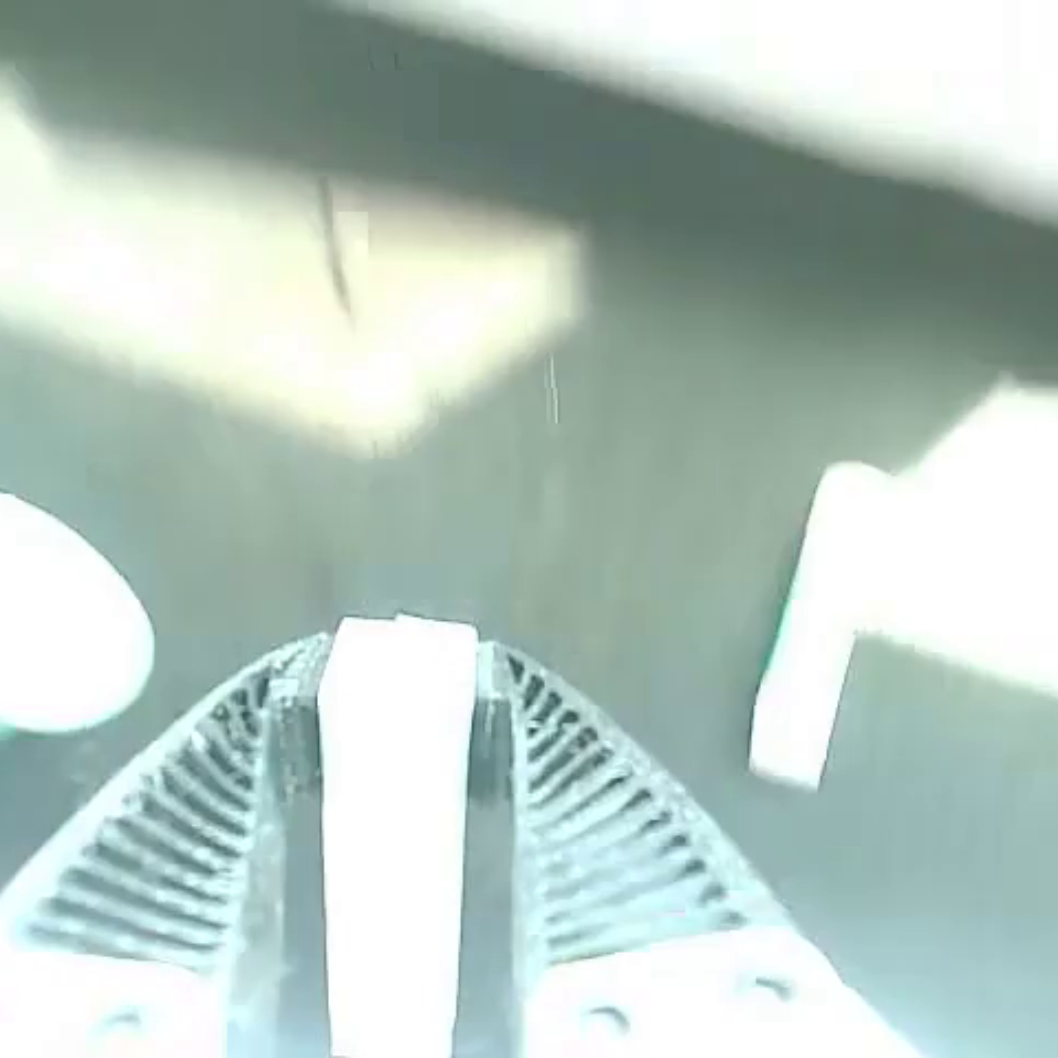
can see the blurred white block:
Y
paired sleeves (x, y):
no paired sleeves in this image
